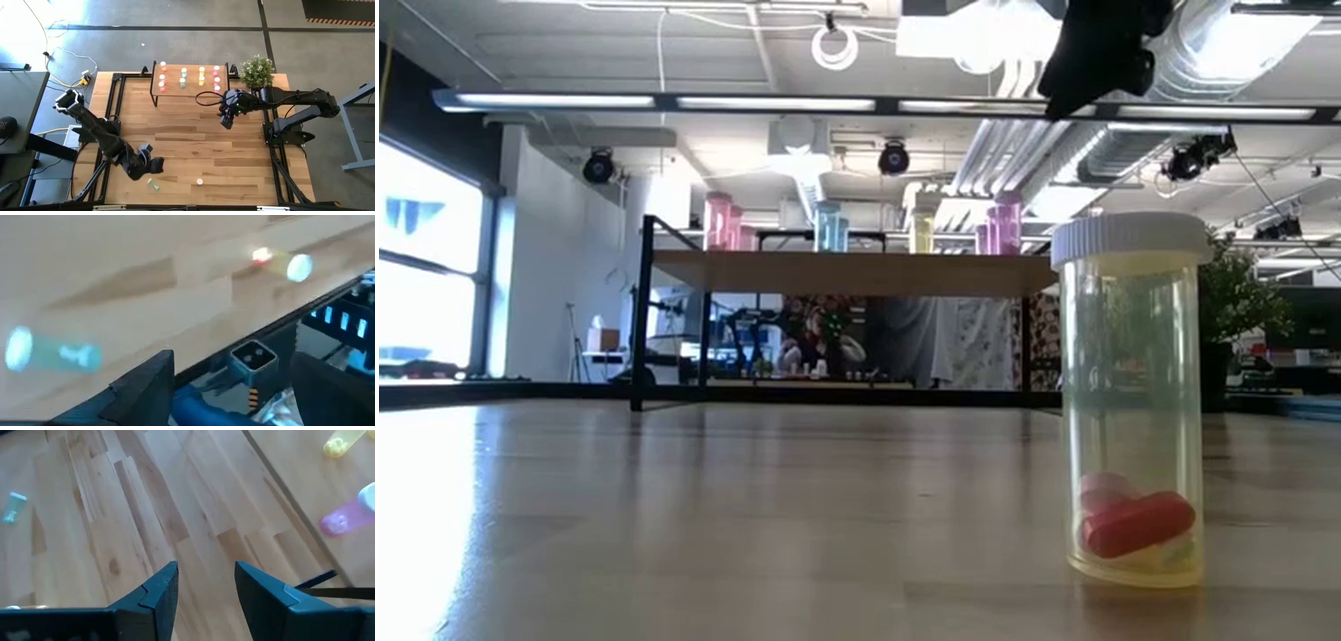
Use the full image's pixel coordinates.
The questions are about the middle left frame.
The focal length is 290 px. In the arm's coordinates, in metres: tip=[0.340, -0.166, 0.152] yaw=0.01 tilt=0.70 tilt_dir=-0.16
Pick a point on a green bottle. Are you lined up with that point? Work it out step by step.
Green bottle: at (53, 352)
Where the gripper would land, going straight down: (91, 268)
Gap right in the picture ≈ -0.041 m
Gap up in the picture ≈ -0.062 m
Picture right, in the arm's axes = (cos(yaw), sin(yaw)) = (cos(0.01), sin(0.01)) = (1.000, 0.010)
Picture up, in the arm's axes = (-sin(yaw), cos(yaw)) = (-0.010, 1.000)
Move = gap right * picture right + gap up * picture up = -0.041 * (1.000, 0.010) + (-0.062) * (-0.010, 1.000) = (-0.040, -0.062) m
New position = tip + move = (0.340, -0.166) + (-0.040, -0.062) = (0.300, -0.228) m
Length of the move = sqrt((-0.040)^2 + (-0.062)^2) = 0.074 m
Lined up (within 0.02 m)? 0.074 >= 0.02, so no
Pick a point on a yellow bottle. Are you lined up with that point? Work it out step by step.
Yellow bottle: at (287, 264)
Where the gripper would land, going straight down: (91, 268)
Gap right in the picture ≈ 0.169 m
Gap up in the picture ≈ -0.018 m
Picture right, in the arm's axes = (cos(yaw), sin(yaw)) = (cos(0.01), sin(0.01)) = (1.000, 0.010)
Picture up, in the arm's axes = (-sin(yaw), cos(yaw)) = (-0.010, 1.000)
Move = gap right * picture right + gap up * picture up = 0.169 * (1.000, 0.010) + (-0.018) * (-0.010, 1.000) = (0.169, -0.016) m
New position = tip + move = (0.340, -0.166) + (0.169, -0.016) = (0.509, -0.182) m
Length of the move = sqrt(0.169^2 + (-0.016)^2) = 0.170 m
Lined up (within 0.02 m)? 0.170 >= 0.02, so no
